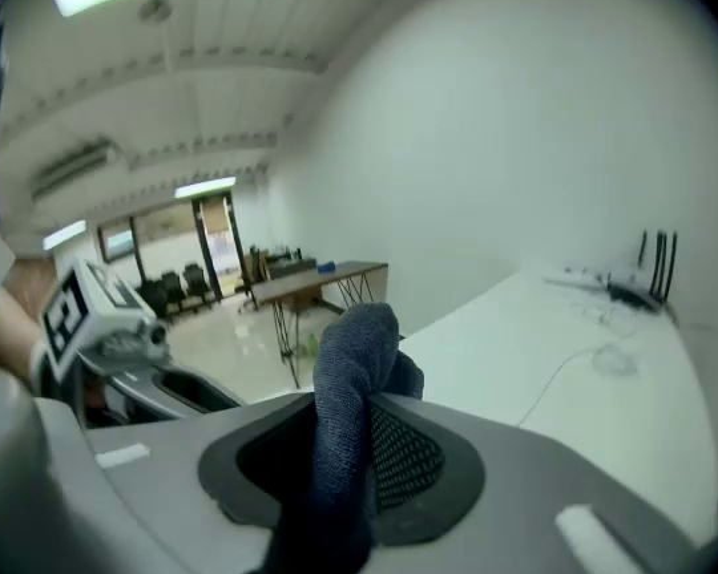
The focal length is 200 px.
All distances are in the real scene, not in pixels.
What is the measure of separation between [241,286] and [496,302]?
4033mm

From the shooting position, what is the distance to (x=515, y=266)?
0.809 meters

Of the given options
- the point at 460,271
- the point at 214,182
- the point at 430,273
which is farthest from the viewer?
the point at 214,182

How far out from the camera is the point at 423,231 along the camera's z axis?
118.5cm

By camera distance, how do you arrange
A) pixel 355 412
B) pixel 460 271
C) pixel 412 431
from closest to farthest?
pixel 412 431, pixel 355 412, pixel 460 271

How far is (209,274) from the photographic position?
3934 millimetres

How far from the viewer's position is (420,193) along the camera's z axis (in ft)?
3.664

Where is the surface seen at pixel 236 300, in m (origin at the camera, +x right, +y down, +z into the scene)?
(-2.674, 0.291, 3.910)

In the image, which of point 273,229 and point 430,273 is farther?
point 273,229

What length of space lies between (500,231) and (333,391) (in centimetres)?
104.6

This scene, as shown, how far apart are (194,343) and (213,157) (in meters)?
3.087

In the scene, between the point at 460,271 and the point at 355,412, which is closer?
the point at 355,412

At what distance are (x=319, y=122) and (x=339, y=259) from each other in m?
1.450

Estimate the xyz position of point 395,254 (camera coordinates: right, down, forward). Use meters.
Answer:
(0.264, -0.236, 1.430)

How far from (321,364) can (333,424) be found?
31mm

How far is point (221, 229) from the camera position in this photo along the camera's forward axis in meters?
3.945

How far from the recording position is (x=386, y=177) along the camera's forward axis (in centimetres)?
128.8

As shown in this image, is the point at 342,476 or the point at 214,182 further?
the point at 214,182

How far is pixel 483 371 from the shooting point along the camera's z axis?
0.981 feet

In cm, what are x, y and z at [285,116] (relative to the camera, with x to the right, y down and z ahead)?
(-99.5, -241.4, 222.3)

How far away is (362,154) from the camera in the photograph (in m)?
1.393

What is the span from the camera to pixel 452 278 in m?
1.111

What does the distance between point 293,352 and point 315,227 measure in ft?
4.816
